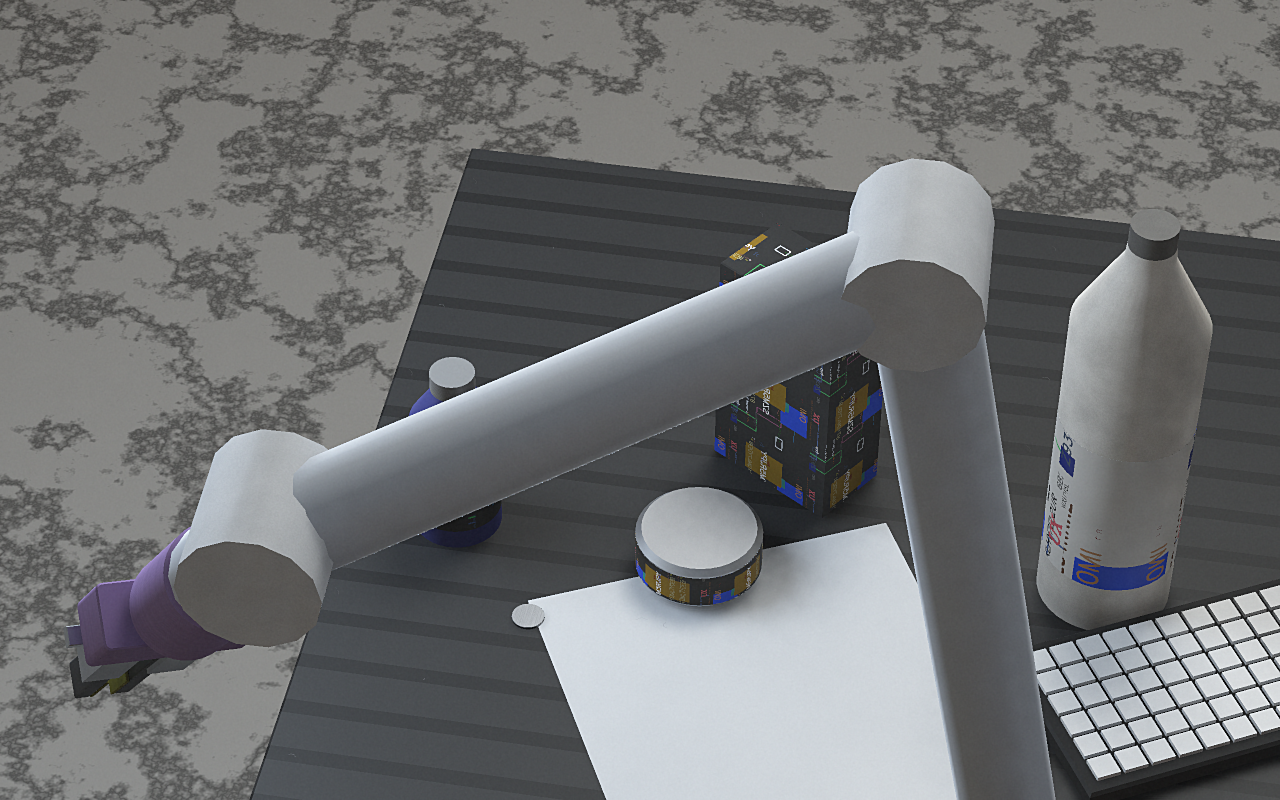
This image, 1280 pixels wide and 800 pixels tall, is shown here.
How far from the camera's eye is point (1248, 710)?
2.092m

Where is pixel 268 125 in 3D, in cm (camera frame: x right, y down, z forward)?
(-45.3, -33.5, 401.8)

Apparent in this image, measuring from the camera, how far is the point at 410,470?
1371 mm

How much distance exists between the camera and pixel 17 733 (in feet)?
10.798

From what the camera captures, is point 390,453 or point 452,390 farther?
point 452,390

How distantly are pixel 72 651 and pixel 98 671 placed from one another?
183.8 cm

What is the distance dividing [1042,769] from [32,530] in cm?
208.0

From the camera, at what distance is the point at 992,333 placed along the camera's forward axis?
238.2cm

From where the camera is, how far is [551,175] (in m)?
2.512

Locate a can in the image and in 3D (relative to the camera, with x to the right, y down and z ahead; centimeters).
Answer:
(698, 546), at (3.9, 9.6, 217.1)

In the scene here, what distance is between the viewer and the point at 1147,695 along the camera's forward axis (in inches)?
82.71

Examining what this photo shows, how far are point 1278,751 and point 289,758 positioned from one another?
0.625 m

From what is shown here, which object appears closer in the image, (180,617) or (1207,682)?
(180,617)

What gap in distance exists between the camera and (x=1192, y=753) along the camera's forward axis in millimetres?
2068

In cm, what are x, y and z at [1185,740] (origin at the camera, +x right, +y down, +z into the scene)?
(34.3, 21.4, 207.3)

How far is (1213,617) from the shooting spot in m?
2.156

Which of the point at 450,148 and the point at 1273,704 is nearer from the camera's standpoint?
the point at 1273,704

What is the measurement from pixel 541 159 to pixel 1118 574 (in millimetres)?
629
